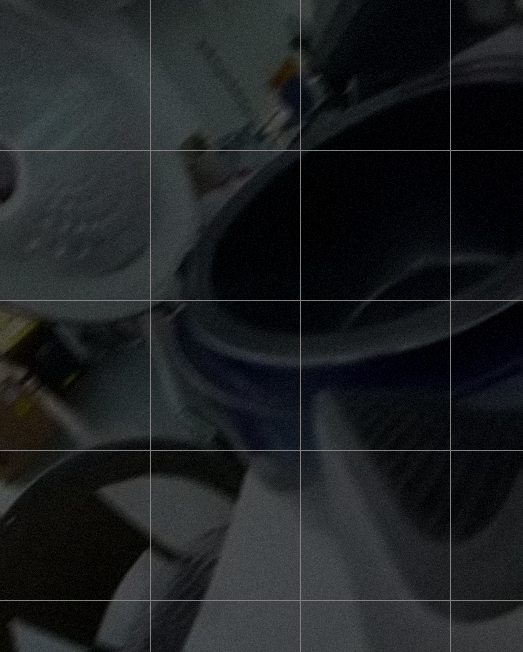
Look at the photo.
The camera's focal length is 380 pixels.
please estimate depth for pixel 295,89 422.3 cm
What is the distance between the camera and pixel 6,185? 16.6 cm
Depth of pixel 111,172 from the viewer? 24.1 cm
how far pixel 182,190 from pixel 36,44 16.8 cm
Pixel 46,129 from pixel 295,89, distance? 488.3 cm
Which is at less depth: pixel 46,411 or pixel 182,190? pixel 182,190
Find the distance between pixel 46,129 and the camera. 20.2 cm
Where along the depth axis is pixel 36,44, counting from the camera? 19.8 cm
